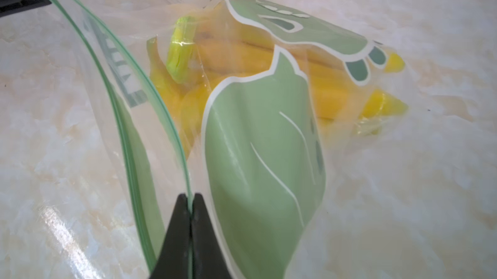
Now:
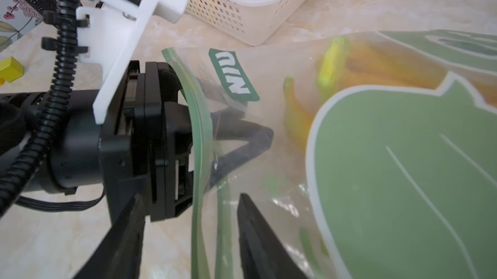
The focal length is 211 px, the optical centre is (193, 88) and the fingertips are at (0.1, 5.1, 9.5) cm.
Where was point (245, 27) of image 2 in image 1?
[184, 2]
